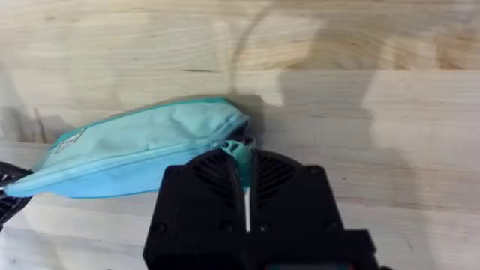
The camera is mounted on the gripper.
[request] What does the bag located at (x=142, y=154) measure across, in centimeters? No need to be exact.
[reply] It measures about 8 centimeters.
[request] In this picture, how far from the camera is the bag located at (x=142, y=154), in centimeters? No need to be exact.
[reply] That's 24 centimeters.
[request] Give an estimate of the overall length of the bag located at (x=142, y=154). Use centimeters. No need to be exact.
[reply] 23 centimeters end to end.
